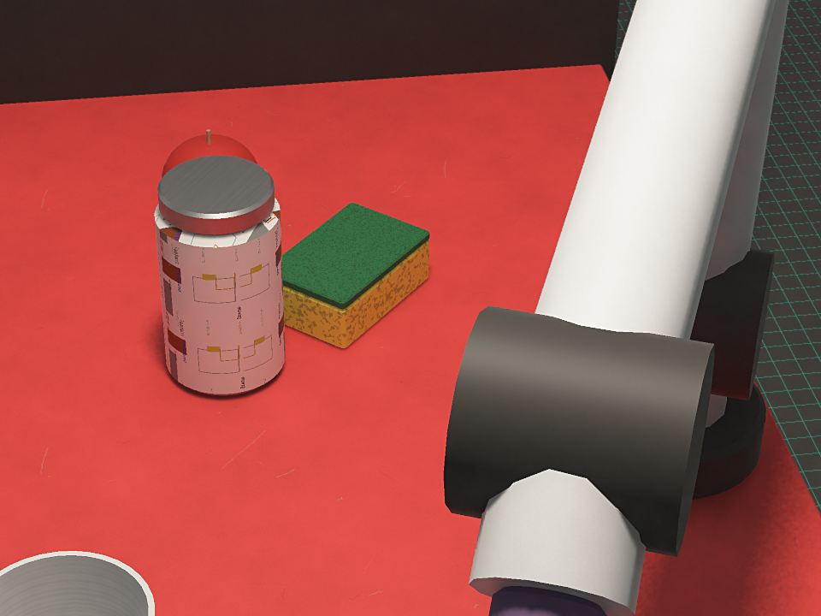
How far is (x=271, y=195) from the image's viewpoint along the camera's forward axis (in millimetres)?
1127

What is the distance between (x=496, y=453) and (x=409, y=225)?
1.802 feet

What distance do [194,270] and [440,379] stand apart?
7.00 inches

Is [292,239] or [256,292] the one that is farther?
[292,239]

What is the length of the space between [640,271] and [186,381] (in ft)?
1.519

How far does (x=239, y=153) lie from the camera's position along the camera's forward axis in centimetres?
130.8

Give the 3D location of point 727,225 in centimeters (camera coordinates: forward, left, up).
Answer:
(105.0, -17.4, 4.5)

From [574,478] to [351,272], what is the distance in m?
0.515

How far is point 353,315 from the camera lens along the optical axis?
3.995 ft

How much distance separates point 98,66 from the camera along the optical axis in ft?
4.822

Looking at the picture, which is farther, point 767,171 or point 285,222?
point 767,171

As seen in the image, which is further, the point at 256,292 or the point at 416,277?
the point at 416,277

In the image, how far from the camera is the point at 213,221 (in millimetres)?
1107

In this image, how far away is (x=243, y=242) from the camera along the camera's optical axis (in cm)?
111.8

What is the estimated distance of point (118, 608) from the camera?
3.075ft

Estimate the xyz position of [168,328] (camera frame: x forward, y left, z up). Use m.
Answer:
(1.169, 0.148, -0.012)

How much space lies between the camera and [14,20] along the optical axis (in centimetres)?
143.7
